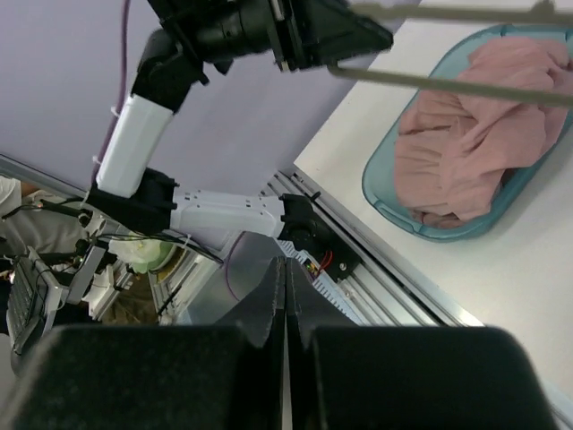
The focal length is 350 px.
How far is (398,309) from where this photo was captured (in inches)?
22.83

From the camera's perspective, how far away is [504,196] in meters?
0.46

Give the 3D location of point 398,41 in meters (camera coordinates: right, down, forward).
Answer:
(0.268, -0.437, 0.859)

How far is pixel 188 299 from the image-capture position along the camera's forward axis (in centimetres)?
102.1

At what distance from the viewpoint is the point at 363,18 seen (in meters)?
0.32

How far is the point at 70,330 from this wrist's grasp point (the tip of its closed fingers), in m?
0.12

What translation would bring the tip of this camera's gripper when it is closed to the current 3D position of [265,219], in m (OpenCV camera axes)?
(-0.042, -0.017, 0.474)

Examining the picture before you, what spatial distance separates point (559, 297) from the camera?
44.4 cm

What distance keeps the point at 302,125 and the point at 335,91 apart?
0.13 meters

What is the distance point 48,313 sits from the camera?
0.60 m

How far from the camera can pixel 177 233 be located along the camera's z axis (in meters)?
0.93

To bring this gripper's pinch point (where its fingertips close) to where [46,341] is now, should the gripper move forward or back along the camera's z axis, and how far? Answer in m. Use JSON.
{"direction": "back", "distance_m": 0.114}

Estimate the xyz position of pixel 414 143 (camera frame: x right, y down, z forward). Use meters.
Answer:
(0.196, -0.118, 0.549)

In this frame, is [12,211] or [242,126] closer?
[242,126]

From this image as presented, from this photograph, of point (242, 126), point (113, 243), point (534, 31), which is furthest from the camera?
point (113, 243)

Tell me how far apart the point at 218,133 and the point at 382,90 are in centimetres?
40.5

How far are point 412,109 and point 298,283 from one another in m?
0.56

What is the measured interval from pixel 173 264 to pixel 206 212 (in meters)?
0.62

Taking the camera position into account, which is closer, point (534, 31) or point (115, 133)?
point (115, 133)

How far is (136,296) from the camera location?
1.30 meters

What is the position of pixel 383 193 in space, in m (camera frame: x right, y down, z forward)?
(0.168, -0.045, 0.630)

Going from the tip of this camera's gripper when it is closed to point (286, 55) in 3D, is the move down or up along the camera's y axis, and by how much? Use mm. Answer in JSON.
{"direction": "up", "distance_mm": 181}

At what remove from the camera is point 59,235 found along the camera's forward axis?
158.2 centimetres

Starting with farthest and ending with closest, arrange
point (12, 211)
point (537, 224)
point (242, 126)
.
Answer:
1. point (12, 211)
2. point (242, 126)
3. point (537, 224)

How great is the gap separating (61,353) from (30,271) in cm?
89.0

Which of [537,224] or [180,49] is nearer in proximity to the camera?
[180,49]

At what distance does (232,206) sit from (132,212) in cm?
16.0
